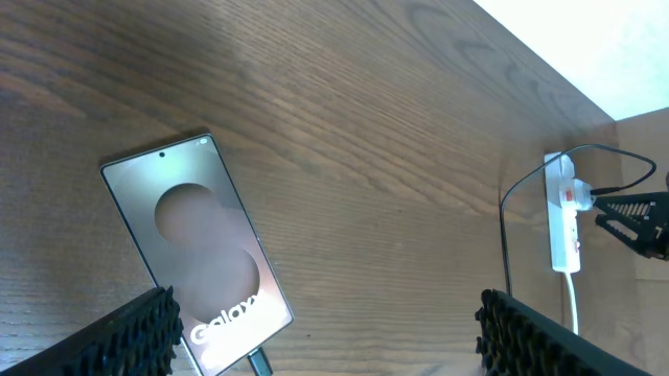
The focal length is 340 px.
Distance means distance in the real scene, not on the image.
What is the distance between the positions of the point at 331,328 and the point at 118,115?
0.788 ft

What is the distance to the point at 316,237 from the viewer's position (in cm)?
30.9

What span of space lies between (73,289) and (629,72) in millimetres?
988

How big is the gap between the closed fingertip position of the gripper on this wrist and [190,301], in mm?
176

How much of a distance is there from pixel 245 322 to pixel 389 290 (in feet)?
0.521

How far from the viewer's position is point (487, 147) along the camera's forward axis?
508mm

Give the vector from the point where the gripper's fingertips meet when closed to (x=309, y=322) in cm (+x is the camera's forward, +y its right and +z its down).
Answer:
(19.8, -2.3, 8.2)

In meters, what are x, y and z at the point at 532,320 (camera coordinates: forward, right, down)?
(0.078, 0.045, 0.030)

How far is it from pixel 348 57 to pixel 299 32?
6.1cm

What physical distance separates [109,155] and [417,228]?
0.304m

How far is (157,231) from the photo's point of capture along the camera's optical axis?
228 millimetres

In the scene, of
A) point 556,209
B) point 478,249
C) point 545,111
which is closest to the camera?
point 478,249

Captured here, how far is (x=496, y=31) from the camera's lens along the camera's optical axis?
0.583 meters

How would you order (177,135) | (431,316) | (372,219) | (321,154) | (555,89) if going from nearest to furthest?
1. (177,135)
2. (321,154)
3. (372,219)
4. (431,316)
5. (555,89)

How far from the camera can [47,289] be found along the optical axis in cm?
19.7

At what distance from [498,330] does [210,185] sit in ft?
0.710

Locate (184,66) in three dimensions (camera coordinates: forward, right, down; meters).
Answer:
(0.263, -0.119, -0.095)

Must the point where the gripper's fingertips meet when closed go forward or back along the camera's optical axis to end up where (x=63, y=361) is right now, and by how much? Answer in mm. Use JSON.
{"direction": "back", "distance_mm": 40}

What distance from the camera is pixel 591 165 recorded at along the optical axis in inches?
30.04

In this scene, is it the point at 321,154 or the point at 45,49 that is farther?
the point at 321,154

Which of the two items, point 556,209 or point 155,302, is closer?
point 155,302

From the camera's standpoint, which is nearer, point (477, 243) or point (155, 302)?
point (155, 302)

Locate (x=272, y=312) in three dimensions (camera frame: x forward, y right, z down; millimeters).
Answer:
(263, -50, 96)

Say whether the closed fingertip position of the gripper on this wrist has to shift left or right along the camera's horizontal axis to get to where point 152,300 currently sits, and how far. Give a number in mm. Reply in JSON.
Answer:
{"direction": "left", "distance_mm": 43}

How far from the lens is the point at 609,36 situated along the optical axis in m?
0.617

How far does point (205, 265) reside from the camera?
241 mm

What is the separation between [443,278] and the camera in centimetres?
40.4
